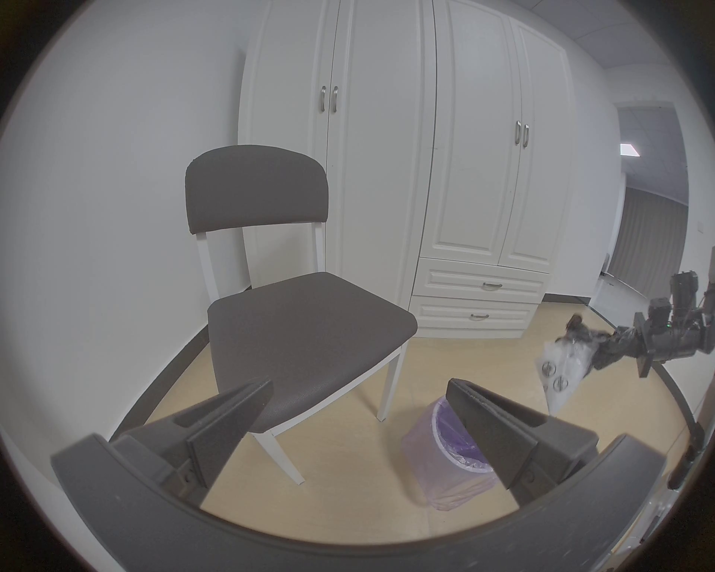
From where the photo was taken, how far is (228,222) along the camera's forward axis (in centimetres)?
39.3

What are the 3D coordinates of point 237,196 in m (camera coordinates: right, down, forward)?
(-0.280, -0.211, 0.383)

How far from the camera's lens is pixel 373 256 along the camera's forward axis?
2.669ft

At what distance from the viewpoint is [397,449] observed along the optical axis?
491 millimetres

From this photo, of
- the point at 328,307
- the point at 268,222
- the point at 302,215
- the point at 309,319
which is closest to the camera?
the point at 309,319

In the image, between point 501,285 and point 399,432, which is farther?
point 501,285

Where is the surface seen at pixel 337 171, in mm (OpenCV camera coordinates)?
(-74, -440, 668)

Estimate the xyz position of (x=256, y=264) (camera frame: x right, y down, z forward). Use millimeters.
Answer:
(-473, -108, 850)

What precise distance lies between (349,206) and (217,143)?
2.573 ft

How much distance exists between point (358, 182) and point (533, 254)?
898 millimetres

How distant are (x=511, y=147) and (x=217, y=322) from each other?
1.155 meters

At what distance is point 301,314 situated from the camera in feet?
1.291

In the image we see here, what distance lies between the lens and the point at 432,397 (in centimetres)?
67.2

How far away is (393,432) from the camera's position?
0.545m

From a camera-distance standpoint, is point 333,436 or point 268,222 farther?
point 333,436

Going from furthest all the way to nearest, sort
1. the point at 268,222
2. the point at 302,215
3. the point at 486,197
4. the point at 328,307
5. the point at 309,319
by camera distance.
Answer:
the point at 486,197, the point at 302,215, the point at 268,222, the point at 328,307, the point at 309,319

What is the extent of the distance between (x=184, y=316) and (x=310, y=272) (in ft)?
2.037

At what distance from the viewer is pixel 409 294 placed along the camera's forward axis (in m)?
0.884

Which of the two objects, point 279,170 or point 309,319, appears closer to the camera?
point 309,319

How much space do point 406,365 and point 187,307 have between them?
3.412ft

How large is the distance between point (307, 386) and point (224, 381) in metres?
0.125

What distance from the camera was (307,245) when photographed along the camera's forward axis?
2.631 ft

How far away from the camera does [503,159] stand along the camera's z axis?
1.904ft
